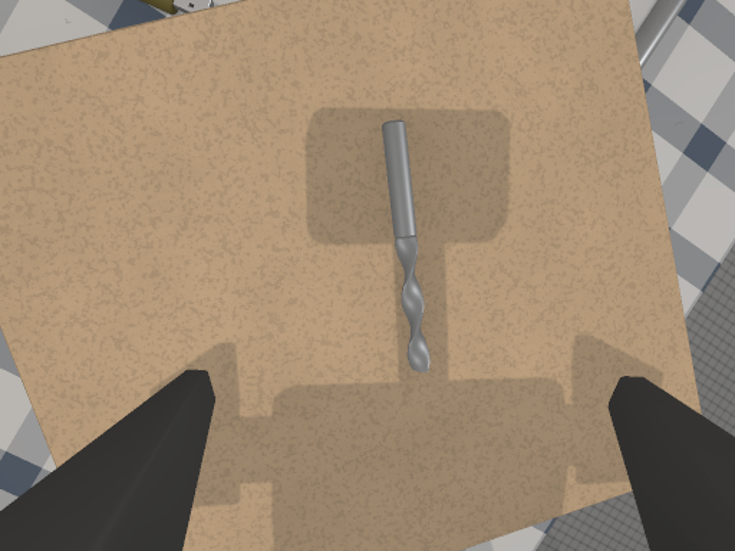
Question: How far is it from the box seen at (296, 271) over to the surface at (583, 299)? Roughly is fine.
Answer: Somewhere around 9 cm.

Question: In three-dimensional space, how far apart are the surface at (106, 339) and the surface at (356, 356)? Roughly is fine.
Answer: Around 7 cm.

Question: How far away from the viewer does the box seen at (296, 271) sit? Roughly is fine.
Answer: Looks like 15 cm.

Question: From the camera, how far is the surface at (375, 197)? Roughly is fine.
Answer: It's 15 cm away.

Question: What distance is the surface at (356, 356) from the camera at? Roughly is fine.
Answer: It's roughly 15 cm from the lens.

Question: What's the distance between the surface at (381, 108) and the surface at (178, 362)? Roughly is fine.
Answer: Approximately 10 cm.

